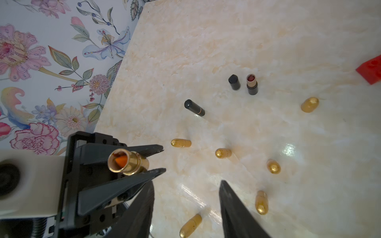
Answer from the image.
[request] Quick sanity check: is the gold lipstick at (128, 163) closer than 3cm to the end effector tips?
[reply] no
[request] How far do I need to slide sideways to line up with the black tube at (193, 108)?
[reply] Estimate: 0.6in to the right.
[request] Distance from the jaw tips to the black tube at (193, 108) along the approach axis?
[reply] Roughly 7.9in ahead of the tips.
